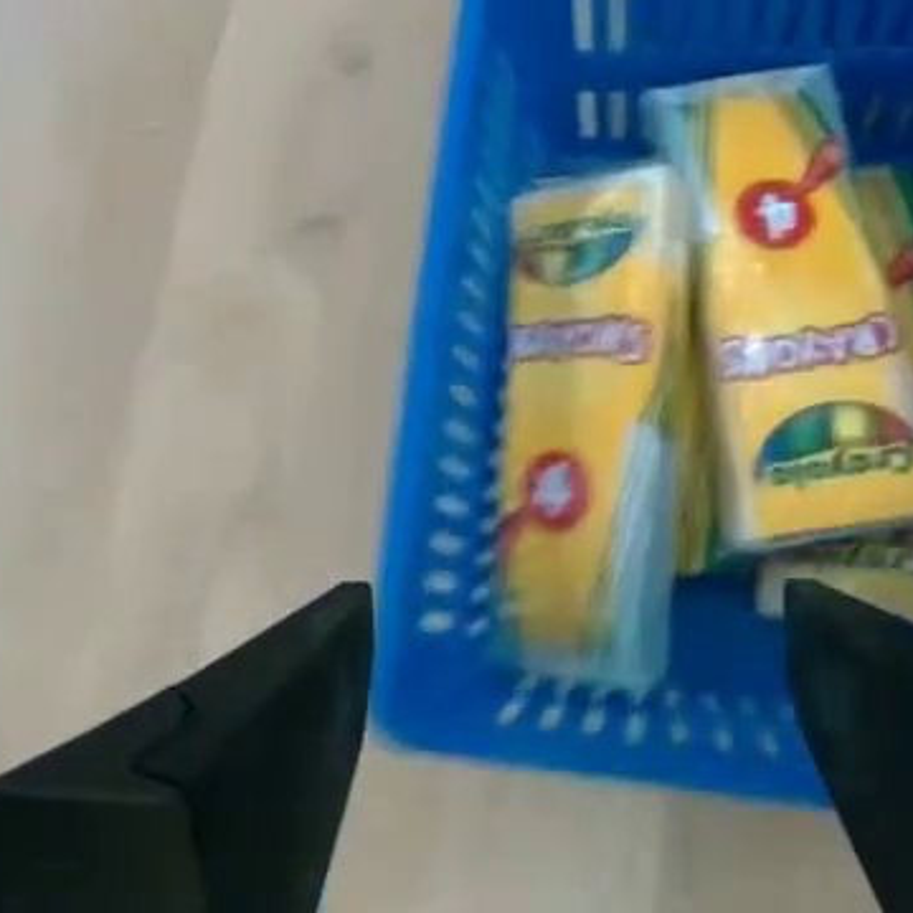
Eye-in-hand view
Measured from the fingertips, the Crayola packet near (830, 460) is 2.0 inches away.
